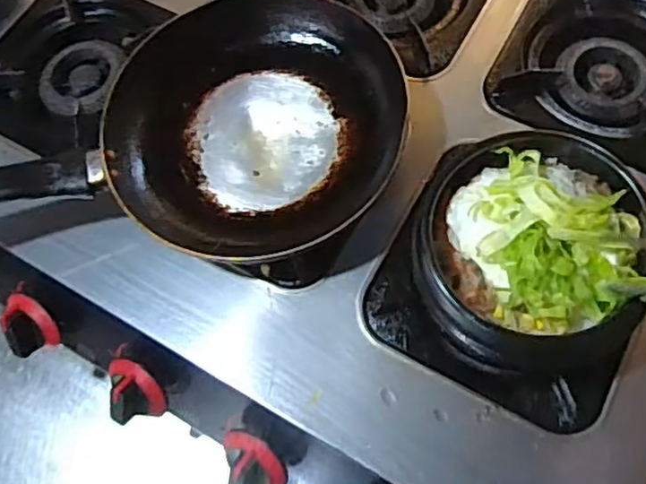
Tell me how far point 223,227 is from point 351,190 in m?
0.103

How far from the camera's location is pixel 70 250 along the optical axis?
54.5 cm

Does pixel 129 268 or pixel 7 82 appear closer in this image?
pixel 129 268

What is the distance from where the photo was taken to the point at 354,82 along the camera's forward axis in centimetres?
53.5

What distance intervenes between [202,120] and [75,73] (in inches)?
6.73

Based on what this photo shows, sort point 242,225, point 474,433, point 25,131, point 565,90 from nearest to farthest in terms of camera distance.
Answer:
point 474,433 < point 242,225 < point 565,90 < point 25,131

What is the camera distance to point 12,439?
647 millimetres

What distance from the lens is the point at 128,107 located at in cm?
53.5

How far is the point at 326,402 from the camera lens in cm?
48.5

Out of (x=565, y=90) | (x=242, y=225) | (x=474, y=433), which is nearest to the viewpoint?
(x=474, y=433)

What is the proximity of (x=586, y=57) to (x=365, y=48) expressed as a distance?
0.703 feet

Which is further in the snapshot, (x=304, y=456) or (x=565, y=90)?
(x=565, y=90)

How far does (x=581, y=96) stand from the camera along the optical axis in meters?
0.565

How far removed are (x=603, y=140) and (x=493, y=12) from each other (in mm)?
160

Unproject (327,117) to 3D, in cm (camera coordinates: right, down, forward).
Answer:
(0.5, -10.5, 53.9)

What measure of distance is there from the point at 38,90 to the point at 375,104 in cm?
33.5

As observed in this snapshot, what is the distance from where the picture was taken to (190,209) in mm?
518

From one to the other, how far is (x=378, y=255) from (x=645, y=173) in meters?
0.227

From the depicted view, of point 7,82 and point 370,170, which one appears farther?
point 7,82

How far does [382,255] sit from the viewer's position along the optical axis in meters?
0.516

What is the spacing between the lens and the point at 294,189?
1.726ft

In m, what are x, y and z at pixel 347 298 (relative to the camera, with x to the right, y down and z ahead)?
(0.020, 0.040, 0.507)

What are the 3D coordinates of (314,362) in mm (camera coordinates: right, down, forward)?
(-4, 86, 498)
